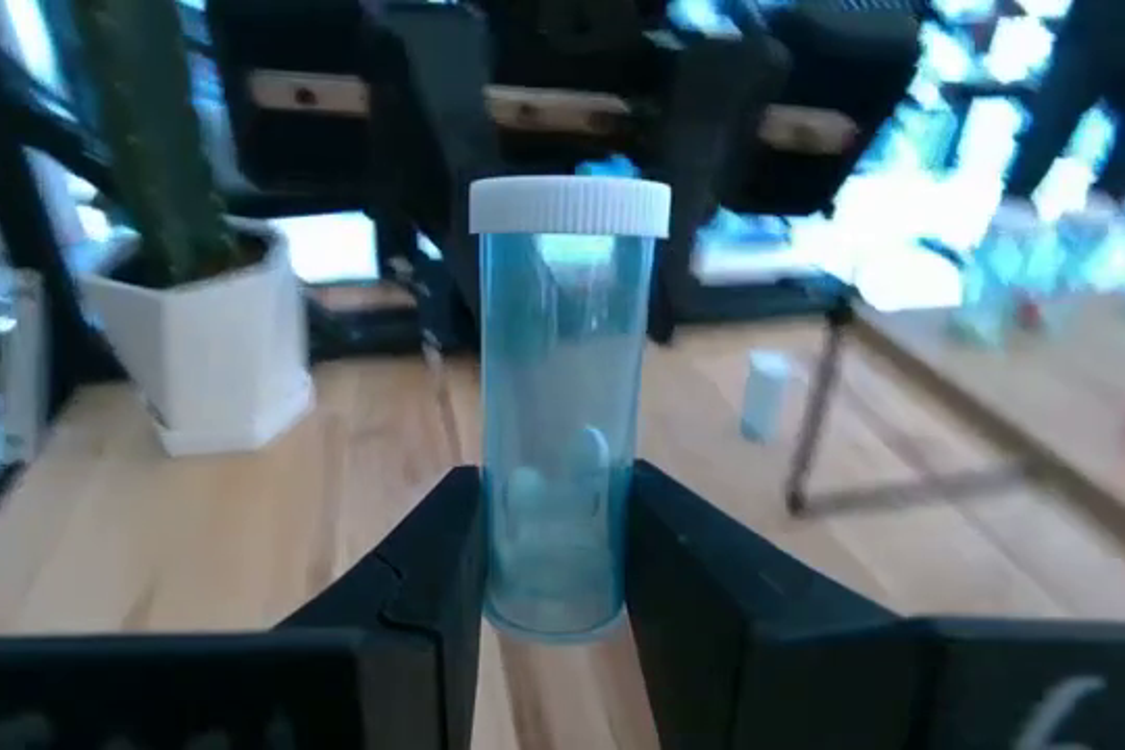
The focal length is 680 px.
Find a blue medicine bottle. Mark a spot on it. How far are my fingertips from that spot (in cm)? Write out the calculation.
Where the fingertips would meet: at (553, 490), depth ≈ 10.9 cm
Blue medicine bottle: at (561, 417), depth ≈ 9.1 cm
Forward = object depth − fingertip depth = 9.1 − 10.9 = -1.8 cm
Right of the fingertips ≈ -0.1 cm
Down from the fingertips ≈ -1.3 cm
Total distance = √(forward² + right² + down²) = √((-1.8)² + (-0.1)² + (-1.3)²) = 2.2 cm
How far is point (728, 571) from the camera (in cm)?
6.9
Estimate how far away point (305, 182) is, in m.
0.20
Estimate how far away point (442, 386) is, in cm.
57.9
